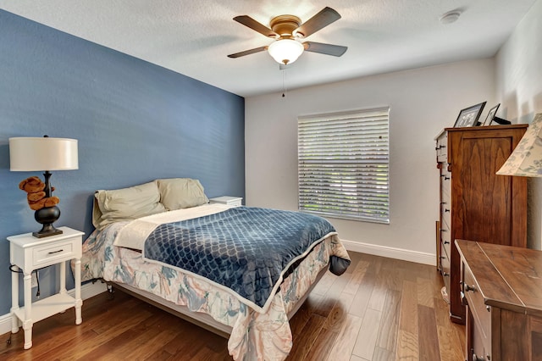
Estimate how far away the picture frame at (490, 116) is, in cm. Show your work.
Edges: (498, 103), (486, 126)
Real size ≈ 23.7 cm
Size in the image = sqrt((498 - 486)^2 + (126 - 103)^2) = 26 px
Focal length ≈ 260 px
Distance from the camera = focal length * real size / size in the image = 260 * 23.7 / 26 = 237.0 cm
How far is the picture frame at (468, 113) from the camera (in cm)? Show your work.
Edges: (453, 127), (486, 101)
Real size ≈ 36.9 cm
Size in the image = sqrt((486 - 453)^2 + (127 - 101)^2) = 42 px
Distance from the camera = focal length * real size / size in the image = 260 * 36.9 / 42 = 228.4 cm
